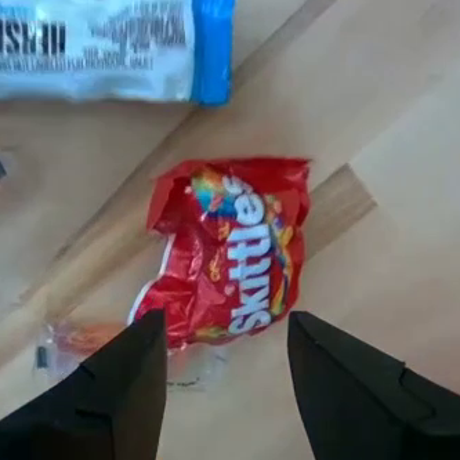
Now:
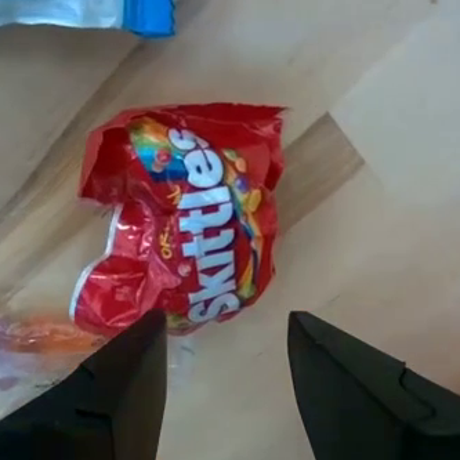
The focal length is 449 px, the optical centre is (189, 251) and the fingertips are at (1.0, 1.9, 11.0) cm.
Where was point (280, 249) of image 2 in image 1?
[304, 274]
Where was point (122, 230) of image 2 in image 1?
[174, 255]
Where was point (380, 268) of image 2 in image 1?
[390, 292]
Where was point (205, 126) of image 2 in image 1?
[249, 174]
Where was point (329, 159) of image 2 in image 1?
[346, 201]
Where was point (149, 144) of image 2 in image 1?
[207, 189]
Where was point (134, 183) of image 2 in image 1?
[190, 218]
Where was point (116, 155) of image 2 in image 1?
[179, 197]
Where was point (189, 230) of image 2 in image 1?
[236, 258]
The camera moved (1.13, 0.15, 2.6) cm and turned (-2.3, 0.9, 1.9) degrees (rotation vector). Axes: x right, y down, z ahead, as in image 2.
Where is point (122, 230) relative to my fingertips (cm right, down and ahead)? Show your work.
Same point in image 1: (174, 255)
Lens distortion: small
Without the rotation = (174, 255) rotated by (2.3, -0.9, -1.9) degrees = (167, 238)
Shift in x = 167 − 122 = 45 px
Pixels from centre = 167 − 189 = -22 px
Depth = (focal length × move right − pixels from centre × move ahead) ÷ shift = (449 × 1.13 − (-22) × 2.6) ÷ 45 = (507.37 − (-57.2)) ÷ 45 = 564.57 ÷ 45 = 12.5 cm
Right of the camera = (x − centre x) × depth ÷ focal length = (122 − 189) × 12.5 ÷ 449 = -1.9 cm
Down from the camera = (y − centre y) × depth ÷ focal length = (230 − 251) × 12.5 ÷ 449 = -0.6 cm
From the fingertips = (right, down, depth) − fingertips = (-1.9, -0.6, 12.5) − (1.0, 1.9, 11.0) = (-2.9, -2.5, 1.5) cm
Between the fingers? no
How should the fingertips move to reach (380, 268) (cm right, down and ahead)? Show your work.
Same point in image 1: (390, 292)
Lens distortion: small
Without the rotation = (390, 292) rotated by (2.3, -0.9, -1.9) degrees = (382, 267)
Shift in x = 382 − 380 = 2 px, too small to triangulate
Depth by eye ≈ 15.7 cm
Right of the camera = (x − centre x) × depth ÷ focal length = (380 − 189) × 15.7 ÷ 449 = 6.7 cm
Down from the camera = (y − centre y) × depth ÷ focal length = (268 − 251) × 15.7 ÷ 449 = 0.6 cm
From the fingertips = (right, down, depth) − fingertips = (6.7, 0.6, 15.7) − (1.0, 1.9, 11.0) = (5.7, -1.3, 4.7) cm
Between the fingers? no
